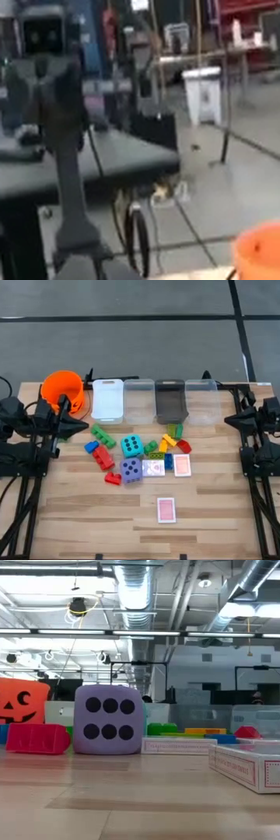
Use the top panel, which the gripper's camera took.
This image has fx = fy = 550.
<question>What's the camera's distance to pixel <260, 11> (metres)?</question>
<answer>5.552 metres</answer>
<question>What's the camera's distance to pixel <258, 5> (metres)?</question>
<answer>5.535 metres</answer>
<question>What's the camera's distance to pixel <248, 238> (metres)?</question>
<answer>0.805 metres</answer>
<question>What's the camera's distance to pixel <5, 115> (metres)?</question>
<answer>0.548 metres</answer>
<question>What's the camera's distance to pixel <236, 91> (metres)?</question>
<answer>5.956 metres</answer>
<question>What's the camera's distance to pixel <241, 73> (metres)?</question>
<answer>5.796 metres</answer>
